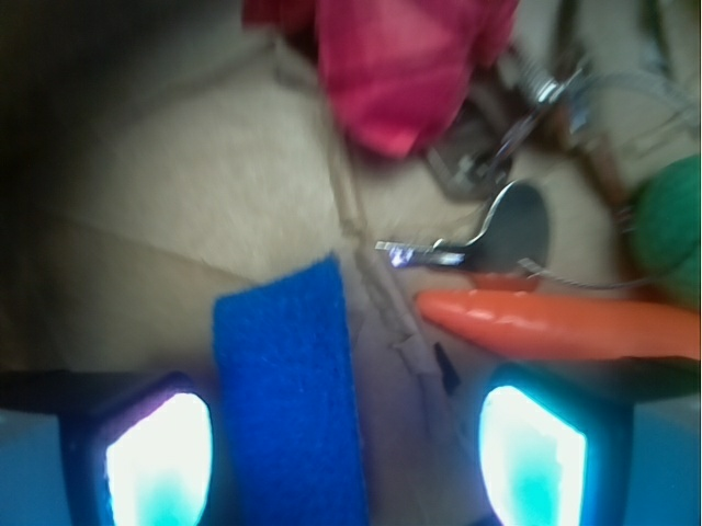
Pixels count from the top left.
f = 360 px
- Judging by depth only, is the metal spoon at <500, 235> nearer to the viewer than the red cloth at <406, 60>?
= no
- What's the camera's distance to the green ball at <671, 215>? Use cm. Leave out the unit.
= 7.9
- Compute the depth of the orange toy carrot at <548, 326> in camera coordinates. Use cm. Leave out the unit.
= 8.5
- Depth to the blue sponge at <289, 396>, please. Use cm. Leave out the unit.
= 7.3
